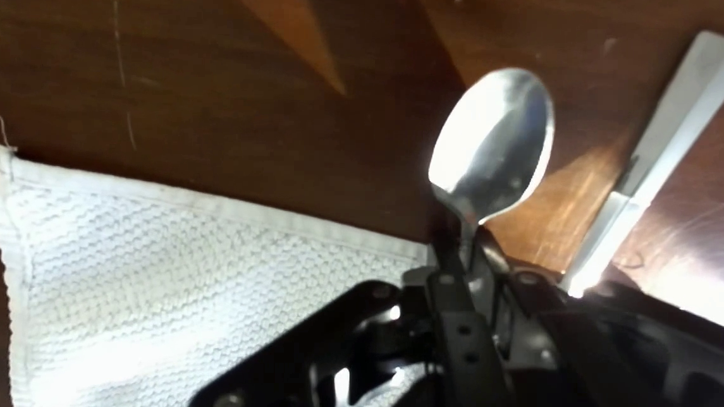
The surface at (592, 145) — depth? A rough figure will do. Use a full sentence.

Along the camera's viewing axis, the surface at (592, 145) is 148 millimeters out.

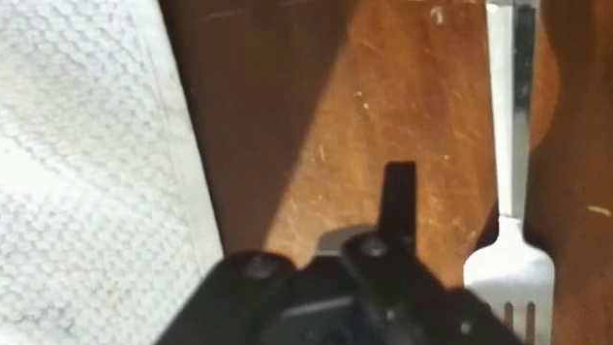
The silvery fork at (511, 59) — depth? A rough figure will do. Use a full sentence.

Along the camera's viewing axis, the silvery fork at (511, 59) is 179 millimeters out.

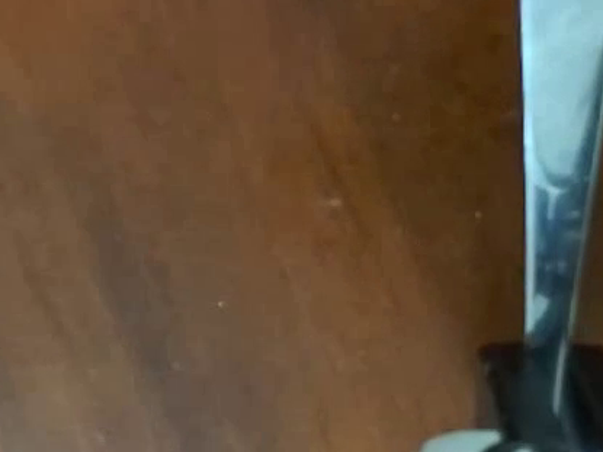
The surface at (465, 21) — depth? A rough figure will do. Use a full sentence.

Along the camera's viewing axis, the surface at (465, 21) is 165 millimeters out.

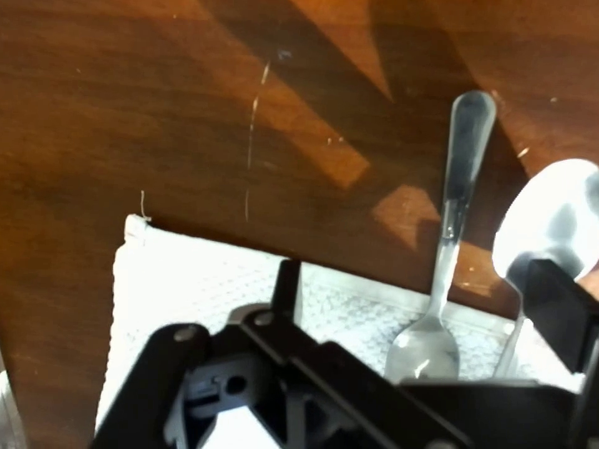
The larger spoon at (555, 214) — depth? A rough figure will do. Use a full sentence.

Along the camera's viewing axis, the larger spoon at (555, 214) is 142 millimeters out.

